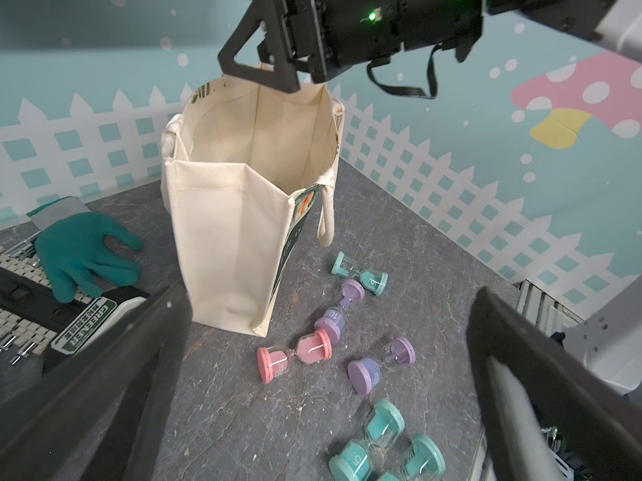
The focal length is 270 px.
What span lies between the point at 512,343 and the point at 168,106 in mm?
616

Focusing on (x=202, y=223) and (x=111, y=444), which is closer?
(x=111, y=444)

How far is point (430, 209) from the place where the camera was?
0.715 m

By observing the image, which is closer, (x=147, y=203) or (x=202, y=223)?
(x=202, y=223)

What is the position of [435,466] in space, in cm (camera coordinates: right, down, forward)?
(14.0, 25.9, 34.2)

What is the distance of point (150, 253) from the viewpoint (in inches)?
17.05

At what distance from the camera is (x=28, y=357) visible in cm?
29.9

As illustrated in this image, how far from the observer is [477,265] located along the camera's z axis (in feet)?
2.245

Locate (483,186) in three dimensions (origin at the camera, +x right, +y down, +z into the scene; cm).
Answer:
(37.2, -11.6, 62.9)

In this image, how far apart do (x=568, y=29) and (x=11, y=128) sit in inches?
24.85

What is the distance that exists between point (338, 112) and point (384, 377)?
37.2 cm

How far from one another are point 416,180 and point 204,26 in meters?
0.567

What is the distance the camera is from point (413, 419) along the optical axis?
1.342 ft

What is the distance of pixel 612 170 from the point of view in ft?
1.650

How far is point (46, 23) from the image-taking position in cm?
33.9

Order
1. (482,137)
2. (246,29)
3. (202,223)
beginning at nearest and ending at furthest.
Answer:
(246,29) → (202,223) → (482,137)

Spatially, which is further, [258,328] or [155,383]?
[258,328]

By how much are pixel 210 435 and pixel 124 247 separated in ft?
0.983

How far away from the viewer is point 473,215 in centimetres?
66.3

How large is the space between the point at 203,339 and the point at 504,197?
662 mm

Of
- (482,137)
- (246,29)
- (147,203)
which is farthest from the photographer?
(482,137)

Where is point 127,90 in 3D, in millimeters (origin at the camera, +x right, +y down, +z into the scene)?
(-335, -243, 446)

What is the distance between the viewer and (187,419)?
324mm
